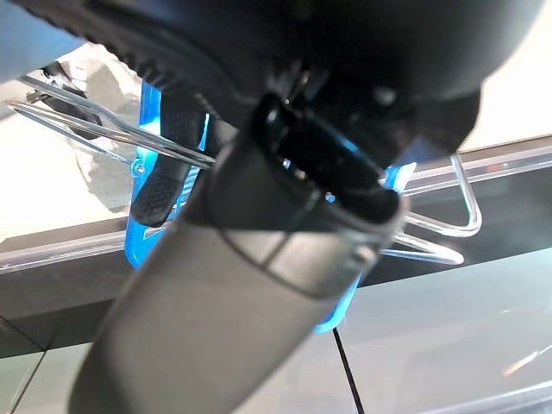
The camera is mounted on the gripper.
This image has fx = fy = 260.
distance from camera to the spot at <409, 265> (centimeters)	71.6
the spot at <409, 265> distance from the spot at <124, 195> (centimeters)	74.2
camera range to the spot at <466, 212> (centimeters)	62.2
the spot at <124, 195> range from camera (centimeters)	60.0
